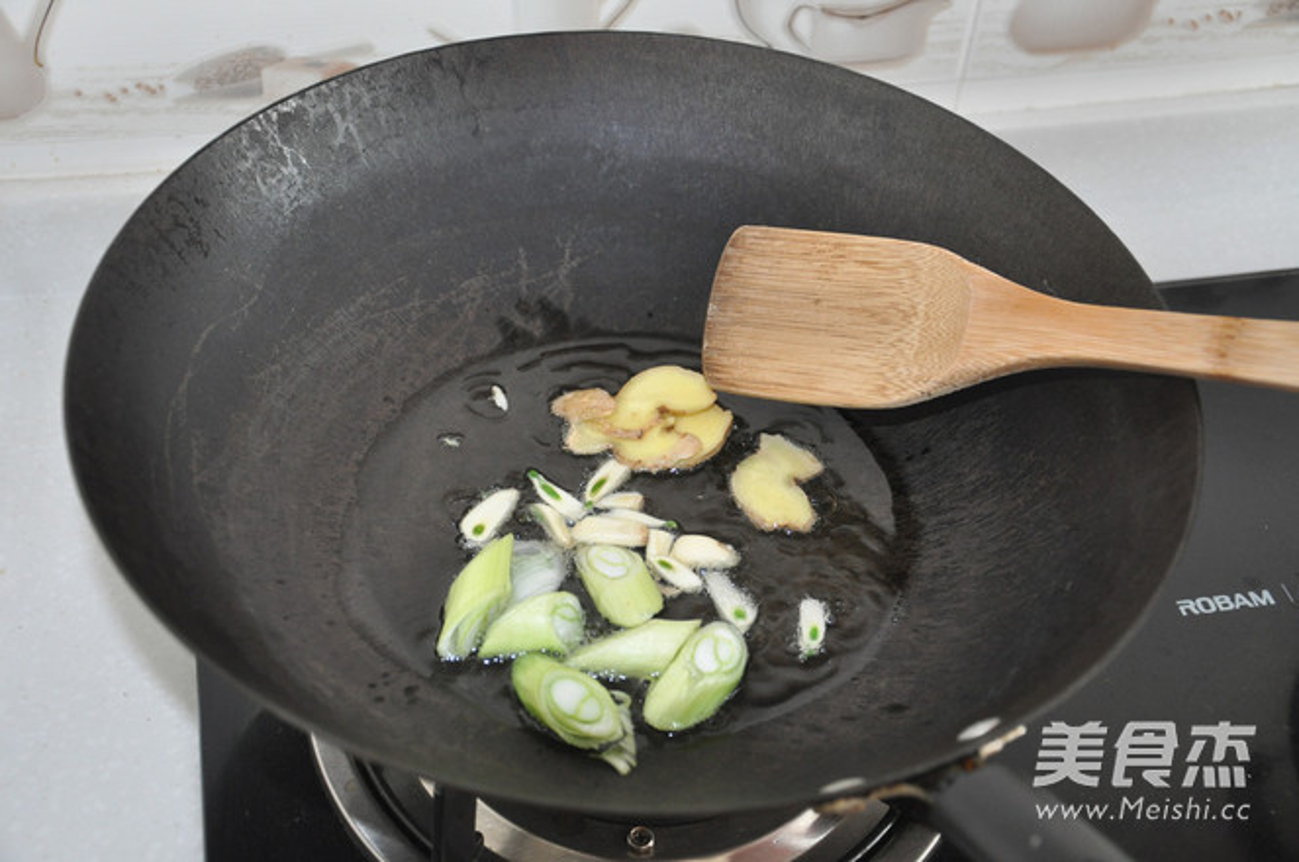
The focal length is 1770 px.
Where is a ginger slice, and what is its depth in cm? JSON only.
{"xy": [776, 484], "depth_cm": 51.5}
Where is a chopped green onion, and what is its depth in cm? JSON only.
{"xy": [633, 649], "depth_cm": 46.4}
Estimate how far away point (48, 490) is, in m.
0.541
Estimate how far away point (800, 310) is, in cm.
51.1
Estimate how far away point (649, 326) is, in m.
0.561
